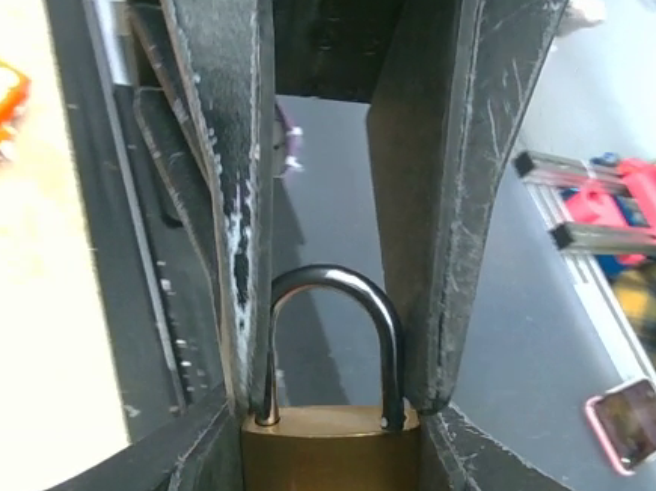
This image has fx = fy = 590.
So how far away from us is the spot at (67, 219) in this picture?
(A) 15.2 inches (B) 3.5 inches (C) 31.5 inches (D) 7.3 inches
A
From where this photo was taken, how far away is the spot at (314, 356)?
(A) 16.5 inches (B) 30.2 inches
A
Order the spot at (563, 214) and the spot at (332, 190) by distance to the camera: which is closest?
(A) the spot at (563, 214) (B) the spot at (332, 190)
B
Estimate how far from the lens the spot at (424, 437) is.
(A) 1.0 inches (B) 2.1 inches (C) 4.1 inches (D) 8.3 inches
C
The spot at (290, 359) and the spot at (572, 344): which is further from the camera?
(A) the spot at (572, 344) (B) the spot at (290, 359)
A
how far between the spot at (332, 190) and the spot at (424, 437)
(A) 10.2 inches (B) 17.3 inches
B
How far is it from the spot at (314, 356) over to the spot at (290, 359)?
0.8 inches
